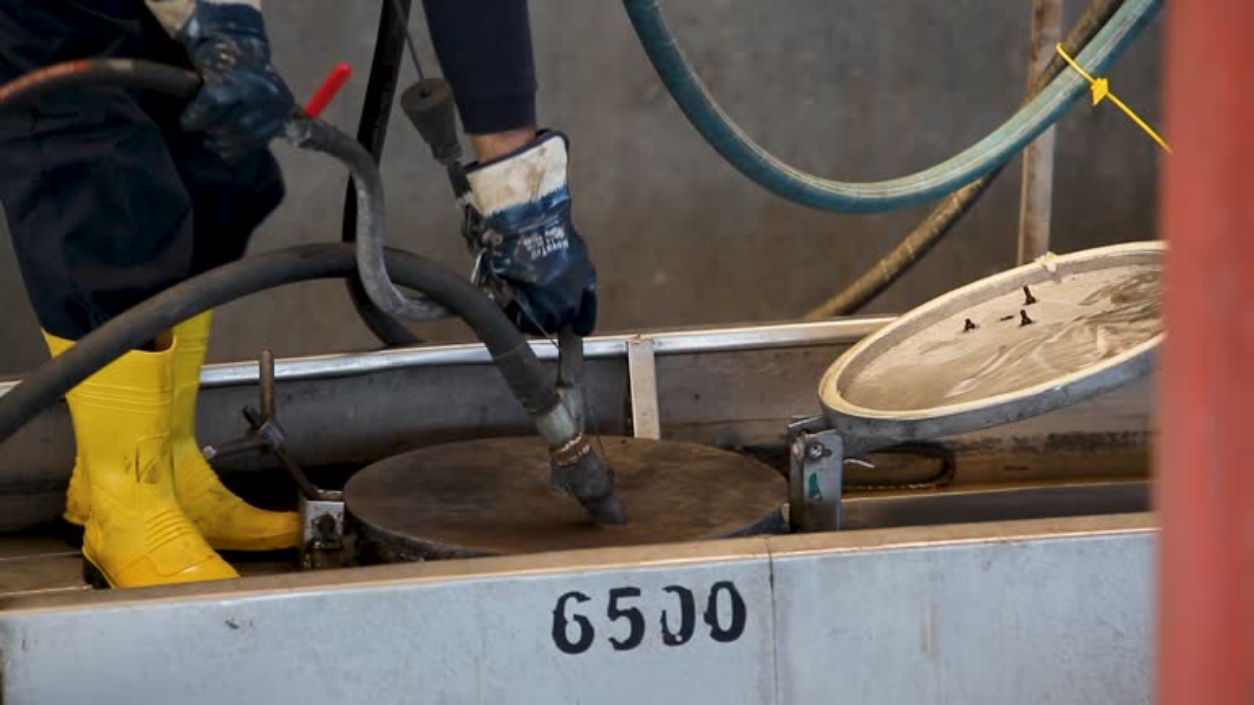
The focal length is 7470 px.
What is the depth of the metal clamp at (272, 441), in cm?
859.6
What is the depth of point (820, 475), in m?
8.39
